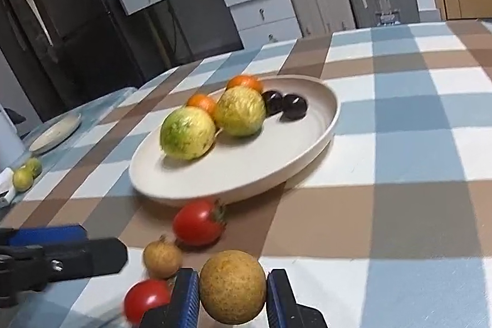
Is the width of the tomato at (197,223) under 3 in? (yes/no)
Yes.
The spot occupied by the green fruit at (26,175) is where the tomato at (197,223) needs to end up; what move in the camera's left/right, up/down and forward/back directions gets it there? A rough figure will do.
19 in left, 3 in up, 20 in forward.
Judging by the image, which way, down or up, should the green fruit at (26,175) go to reach the round tan fruit at (232,286)?
Down.
Using the small brown fruit at (162,256) as the anchor, say whether the green fruit at (26,175) is right or left of it in the image.
Left.
Quick one: in the image, is the round tan fruit at (232,286) right of the small plate at (57,136) or left of it?
Right.
The small plate at (57,136) stays put while the tomato at (197,223) is moved to it. Is that move closer to the camera or farther from the camera?
Farther.
Benchmarked against the small plate at (57,136), is the round tan fruit at (232,286) farther or closer from the viewer's standpoint?
Closer.
For moving the round tan fruit at (232,286) to the small plate at (57,136), state the direction in the image: up or down.
Up.
